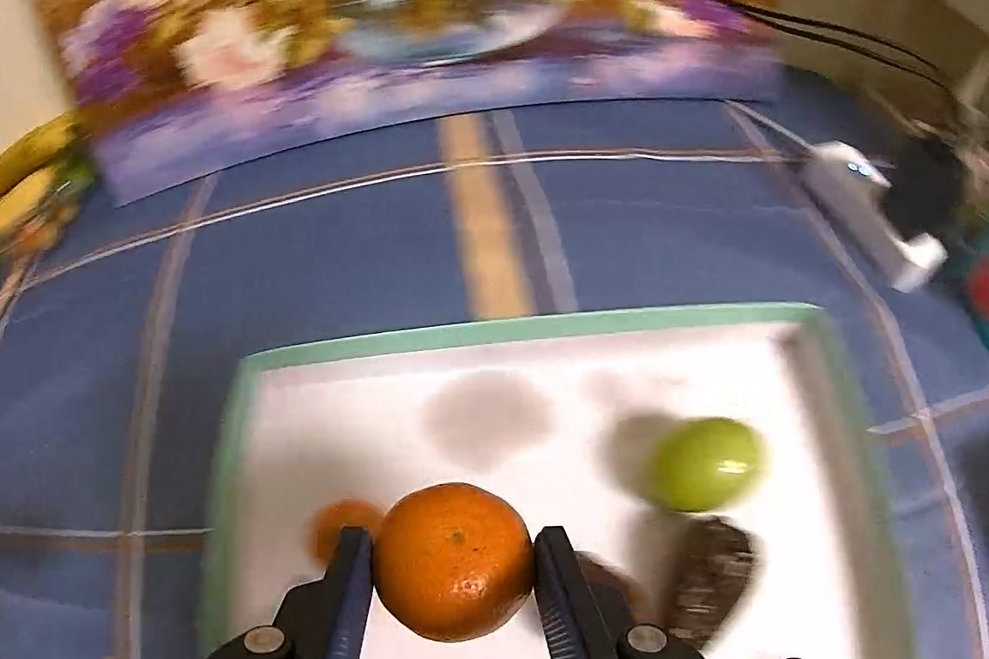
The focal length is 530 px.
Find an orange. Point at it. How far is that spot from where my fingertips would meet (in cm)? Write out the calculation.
Where the fingertips would meet: pixel (452, 550), depth: about 12.9 cm
Orange: pixel (452, 550), depth: about 10.6 cm
Forward = object depth - fingertip depth = 10.6 - 12.9 = -2.3 cm
Right of the fingertips: about 0.0 cm
Down from the fingertips: about -0.7 cm
Distance = sqrt(forward^2 + right^2 + down^2) = sqrt((-2.3)^2 + 0.0^2 + (-0.7)^2) = 2.4 cm
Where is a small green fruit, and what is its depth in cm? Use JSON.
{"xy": [709, 461], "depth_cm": 18.0}
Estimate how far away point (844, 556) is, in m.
0.182
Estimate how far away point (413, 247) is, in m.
0.286
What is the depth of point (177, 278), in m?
0.308
